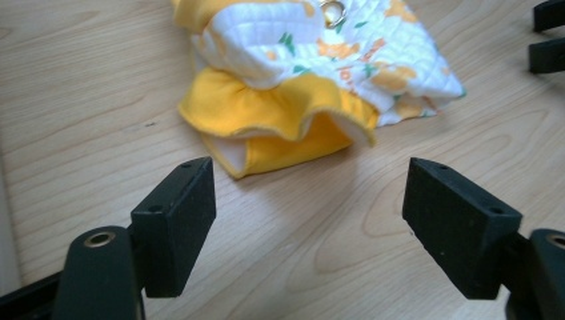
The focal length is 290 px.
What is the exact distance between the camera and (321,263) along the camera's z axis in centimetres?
12.7

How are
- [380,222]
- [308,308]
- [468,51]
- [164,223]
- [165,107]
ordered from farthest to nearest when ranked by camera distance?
1. [468,51]
2. [165,107]
3. [380,222]
4. [308,308]
5. [164,223]

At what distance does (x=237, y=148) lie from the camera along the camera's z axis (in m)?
0.145

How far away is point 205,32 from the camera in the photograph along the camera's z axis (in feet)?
0.464

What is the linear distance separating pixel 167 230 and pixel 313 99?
0.067 meters

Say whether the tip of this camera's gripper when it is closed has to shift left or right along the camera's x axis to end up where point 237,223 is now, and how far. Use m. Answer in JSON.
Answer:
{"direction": "left", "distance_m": 0.030}

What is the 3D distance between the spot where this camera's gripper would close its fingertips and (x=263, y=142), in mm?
33

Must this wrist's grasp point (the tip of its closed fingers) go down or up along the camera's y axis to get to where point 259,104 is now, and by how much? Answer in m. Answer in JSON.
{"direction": "up", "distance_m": 0.035}

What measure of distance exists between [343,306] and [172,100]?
13.8 centimetres

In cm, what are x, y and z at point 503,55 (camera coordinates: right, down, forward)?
(18.1, -8.6, 23.6)

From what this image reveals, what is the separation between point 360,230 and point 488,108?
138 mm

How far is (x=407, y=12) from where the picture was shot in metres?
0.189

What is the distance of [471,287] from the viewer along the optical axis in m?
0.069

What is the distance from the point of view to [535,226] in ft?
0.495

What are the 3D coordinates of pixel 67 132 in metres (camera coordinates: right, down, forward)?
(-0.110, -0.014, 0.146)

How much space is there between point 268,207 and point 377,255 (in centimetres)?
5.5

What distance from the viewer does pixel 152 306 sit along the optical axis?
11.0 centimetres

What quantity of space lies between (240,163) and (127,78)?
0.092 meters

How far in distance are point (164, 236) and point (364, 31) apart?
17.4cm

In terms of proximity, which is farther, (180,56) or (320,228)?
(180,56)

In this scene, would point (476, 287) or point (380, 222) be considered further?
point (380, 222)

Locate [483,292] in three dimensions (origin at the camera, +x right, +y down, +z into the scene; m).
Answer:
(0.048, 0.032, 0.069)

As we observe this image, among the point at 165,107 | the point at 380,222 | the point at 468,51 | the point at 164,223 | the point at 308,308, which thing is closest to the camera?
the point at 164,223

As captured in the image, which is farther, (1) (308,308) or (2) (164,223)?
(1) (308,308)

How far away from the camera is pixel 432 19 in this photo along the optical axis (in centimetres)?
25.4

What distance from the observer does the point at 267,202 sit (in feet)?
0.457

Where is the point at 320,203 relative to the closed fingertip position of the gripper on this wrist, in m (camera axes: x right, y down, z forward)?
(0.009, 0.014, 0.029)
